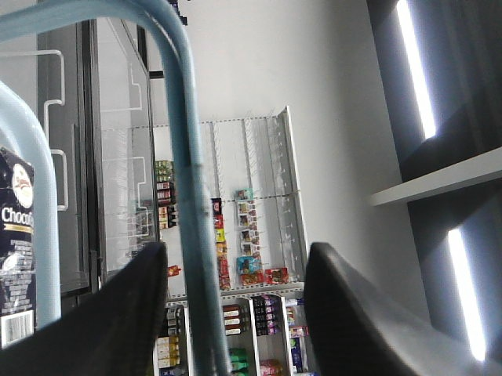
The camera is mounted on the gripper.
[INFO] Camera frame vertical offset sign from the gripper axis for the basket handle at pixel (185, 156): up
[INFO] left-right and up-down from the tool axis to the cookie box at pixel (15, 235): 4.2 in left; 1.0 in down
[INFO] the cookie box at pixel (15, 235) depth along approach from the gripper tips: 2.5 in
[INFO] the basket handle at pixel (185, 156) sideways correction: 0.6 in left
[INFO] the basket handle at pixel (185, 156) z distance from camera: 4.2 in
